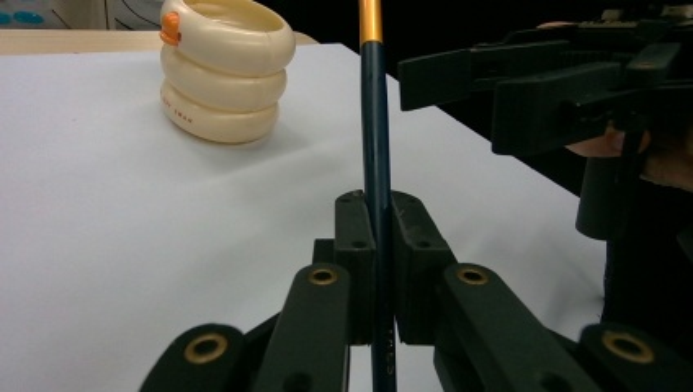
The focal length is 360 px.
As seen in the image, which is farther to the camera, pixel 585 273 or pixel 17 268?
pixel 585 273

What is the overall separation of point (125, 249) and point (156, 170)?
0.241ft

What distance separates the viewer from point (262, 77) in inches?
10.99

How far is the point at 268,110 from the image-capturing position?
312 millimetres

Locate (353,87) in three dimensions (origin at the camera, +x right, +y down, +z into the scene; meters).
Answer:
(0.013, -0.150, 0.491)

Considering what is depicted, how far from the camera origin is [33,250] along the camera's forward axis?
7.44 inches

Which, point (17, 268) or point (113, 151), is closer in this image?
point (17, 268)

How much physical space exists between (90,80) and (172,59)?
0.11m

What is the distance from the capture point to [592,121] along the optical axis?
0.356ft

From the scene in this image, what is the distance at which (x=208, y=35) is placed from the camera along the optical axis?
0.24 meters

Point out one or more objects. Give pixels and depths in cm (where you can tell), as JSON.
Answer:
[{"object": "makeup brush", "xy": [375, 105]}, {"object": "cream ringed cup", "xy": [226, 74], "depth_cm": 26.2}]

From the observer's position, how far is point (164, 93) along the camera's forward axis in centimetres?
28.8

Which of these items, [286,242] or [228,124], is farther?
[228,124]

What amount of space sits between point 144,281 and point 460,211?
27.6cm

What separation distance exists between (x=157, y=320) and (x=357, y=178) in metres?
0.20

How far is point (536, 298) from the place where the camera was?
0.29 metres

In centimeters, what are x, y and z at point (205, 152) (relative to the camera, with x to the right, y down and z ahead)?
(-11.6, -3.5, 29.2)

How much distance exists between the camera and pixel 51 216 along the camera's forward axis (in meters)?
0.21
